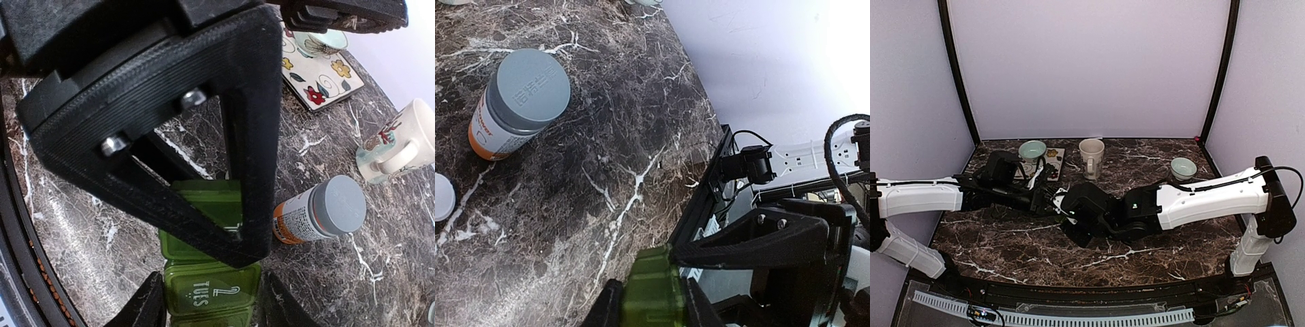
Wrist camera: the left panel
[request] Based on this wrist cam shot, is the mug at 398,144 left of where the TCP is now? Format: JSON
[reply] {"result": false}
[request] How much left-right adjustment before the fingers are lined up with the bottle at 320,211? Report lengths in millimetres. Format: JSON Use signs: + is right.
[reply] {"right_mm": 89}
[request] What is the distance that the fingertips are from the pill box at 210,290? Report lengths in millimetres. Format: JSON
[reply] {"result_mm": 6}
